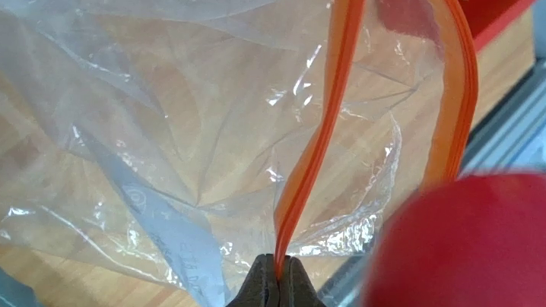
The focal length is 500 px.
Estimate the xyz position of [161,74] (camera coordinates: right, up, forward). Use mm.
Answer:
(-66, 46, 301)

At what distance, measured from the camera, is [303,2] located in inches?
12.48

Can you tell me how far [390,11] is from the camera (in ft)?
1.299

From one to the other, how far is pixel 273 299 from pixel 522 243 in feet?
0.186

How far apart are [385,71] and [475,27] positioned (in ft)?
0.253

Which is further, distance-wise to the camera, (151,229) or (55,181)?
(151,229)

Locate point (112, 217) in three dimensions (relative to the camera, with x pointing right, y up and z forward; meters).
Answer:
(-0.100, -0.040, 0.307)

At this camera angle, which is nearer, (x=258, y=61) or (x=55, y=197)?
(x=55, y=197)

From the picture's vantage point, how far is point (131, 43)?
0.287 meters

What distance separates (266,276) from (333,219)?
33.1cm

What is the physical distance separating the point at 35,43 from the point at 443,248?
0.227 metres

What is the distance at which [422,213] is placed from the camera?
123 mm

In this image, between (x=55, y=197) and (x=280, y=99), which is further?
(x=280, y=99)

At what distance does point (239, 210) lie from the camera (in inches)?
13.27

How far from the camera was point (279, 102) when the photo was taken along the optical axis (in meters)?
0.327

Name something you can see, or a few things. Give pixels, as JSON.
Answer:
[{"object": "zipper", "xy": [337, 95]}]

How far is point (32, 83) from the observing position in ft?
0.853

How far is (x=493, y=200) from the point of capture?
0.117 m
